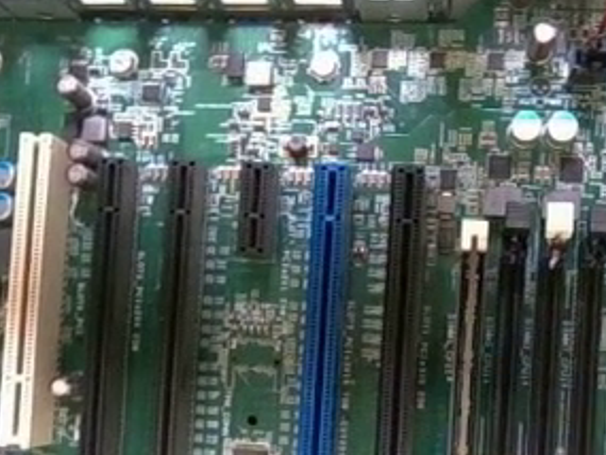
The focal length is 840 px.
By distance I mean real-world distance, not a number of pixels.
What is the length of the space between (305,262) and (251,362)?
31mm

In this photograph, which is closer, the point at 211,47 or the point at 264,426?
the point at 264,426

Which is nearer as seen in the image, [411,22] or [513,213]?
[513,213]

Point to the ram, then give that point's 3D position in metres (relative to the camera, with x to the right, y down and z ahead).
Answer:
(468, 385), at (0.044, 0.042, 0.217)

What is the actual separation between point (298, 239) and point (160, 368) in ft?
0.171

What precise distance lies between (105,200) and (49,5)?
60 millimetres

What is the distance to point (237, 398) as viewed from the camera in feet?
0.756

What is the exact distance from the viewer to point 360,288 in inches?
9.06

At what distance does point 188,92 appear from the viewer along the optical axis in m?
0.248

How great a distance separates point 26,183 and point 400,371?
0.372 feet

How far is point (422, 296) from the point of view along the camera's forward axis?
0.222 m

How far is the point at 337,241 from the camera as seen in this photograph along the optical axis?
0.223 meters

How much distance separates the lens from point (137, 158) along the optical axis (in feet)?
0.812

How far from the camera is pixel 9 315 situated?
22.9 cm

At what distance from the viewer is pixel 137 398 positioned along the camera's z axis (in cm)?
23.4

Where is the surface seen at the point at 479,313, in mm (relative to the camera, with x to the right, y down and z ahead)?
(47, 23, 220)

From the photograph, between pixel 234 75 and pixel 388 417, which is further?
pixel 234 75

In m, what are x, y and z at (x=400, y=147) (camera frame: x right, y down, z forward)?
(0.027, -0.021, 0.235)
